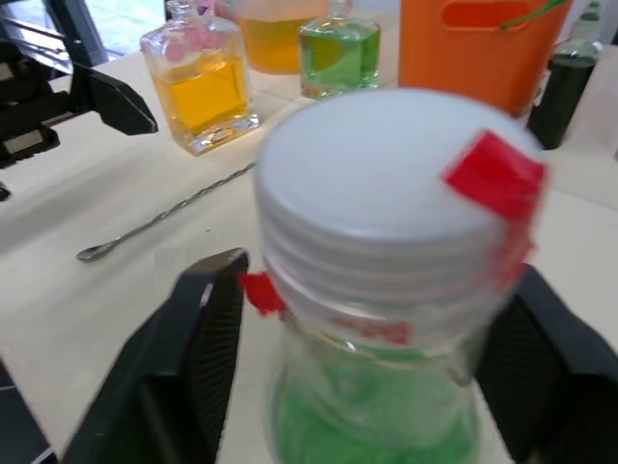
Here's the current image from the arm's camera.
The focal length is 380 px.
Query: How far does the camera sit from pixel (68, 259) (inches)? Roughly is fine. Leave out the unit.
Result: 12
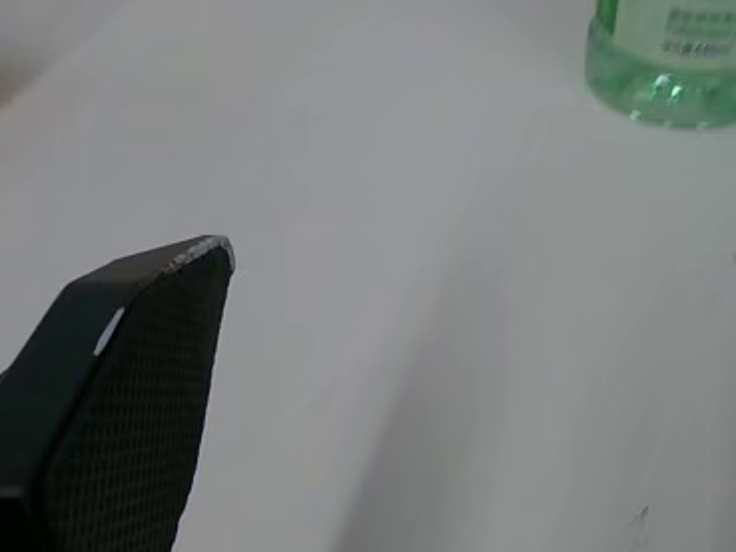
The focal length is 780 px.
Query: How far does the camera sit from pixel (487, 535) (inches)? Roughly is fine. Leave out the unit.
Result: 6
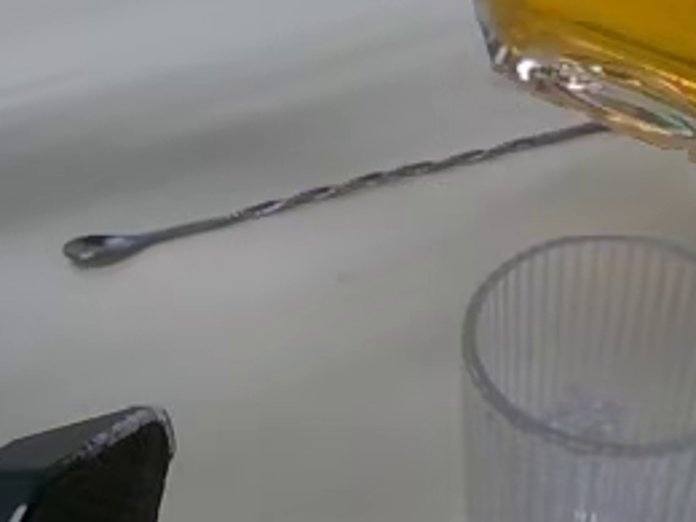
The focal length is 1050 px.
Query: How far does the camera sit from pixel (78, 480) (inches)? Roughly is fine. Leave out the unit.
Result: 3
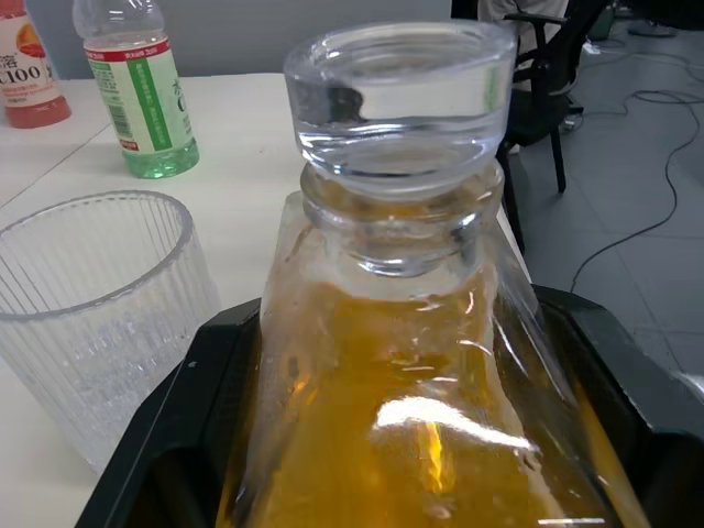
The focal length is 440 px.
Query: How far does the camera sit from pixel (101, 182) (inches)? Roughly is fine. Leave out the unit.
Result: 15
